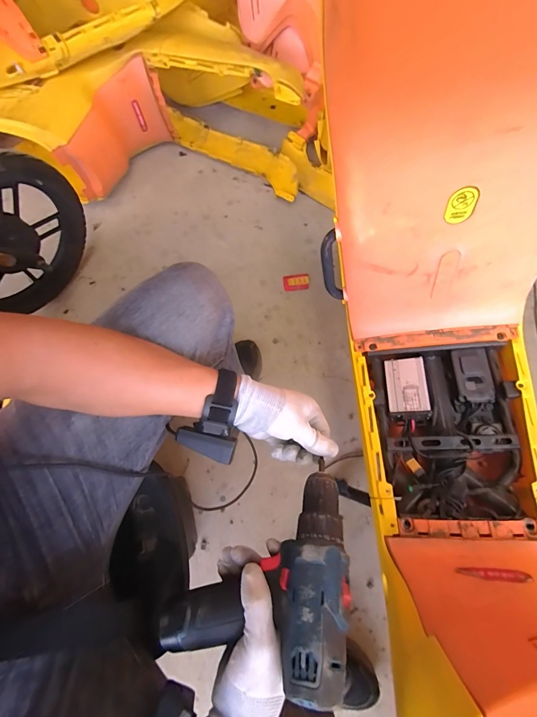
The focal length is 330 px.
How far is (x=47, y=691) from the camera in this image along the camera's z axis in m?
0.30

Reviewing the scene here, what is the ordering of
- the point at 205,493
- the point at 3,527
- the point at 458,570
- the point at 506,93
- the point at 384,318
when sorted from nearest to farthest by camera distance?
the point at 506,93
the point at 3,527
the point at 458,570
the point at 384,318
the point at 205,493

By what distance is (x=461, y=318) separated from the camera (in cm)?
57.2

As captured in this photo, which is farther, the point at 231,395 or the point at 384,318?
the point at 384,318

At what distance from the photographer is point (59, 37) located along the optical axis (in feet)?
2.75

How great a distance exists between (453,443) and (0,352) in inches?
24.36

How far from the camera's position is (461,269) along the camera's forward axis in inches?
19.23

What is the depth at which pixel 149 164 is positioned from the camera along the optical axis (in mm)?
1052

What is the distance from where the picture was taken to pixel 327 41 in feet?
0.94

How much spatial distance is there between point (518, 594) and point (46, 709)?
511mm

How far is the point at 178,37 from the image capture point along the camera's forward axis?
2.726ft

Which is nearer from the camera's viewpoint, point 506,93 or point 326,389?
point 506,93

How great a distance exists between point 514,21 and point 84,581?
2.017ft

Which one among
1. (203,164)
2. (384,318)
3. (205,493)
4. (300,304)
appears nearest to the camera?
(384,318)

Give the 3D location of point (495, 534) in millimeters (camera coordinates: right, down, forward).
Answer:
(331, 256, 482)

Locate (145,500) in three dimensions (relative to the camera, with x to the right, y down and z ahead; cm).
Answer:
(-17.1, 19.8, 46.0)

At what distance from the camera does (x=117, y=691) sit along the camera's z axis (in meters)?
0.33

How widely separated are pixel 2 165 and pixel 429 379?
2.924 feet

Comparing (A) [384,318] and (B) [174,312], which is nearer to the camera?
(B) [174,312]

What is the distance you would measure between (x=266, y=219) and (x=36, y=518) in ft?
3.03

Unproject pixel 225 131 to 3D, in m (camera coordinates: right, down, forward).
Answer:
(-0.148, -0.783, 1.141)

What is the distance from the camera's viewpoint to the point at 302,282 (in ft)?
3.05

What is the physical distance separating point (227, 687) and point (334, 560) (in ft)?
0.44
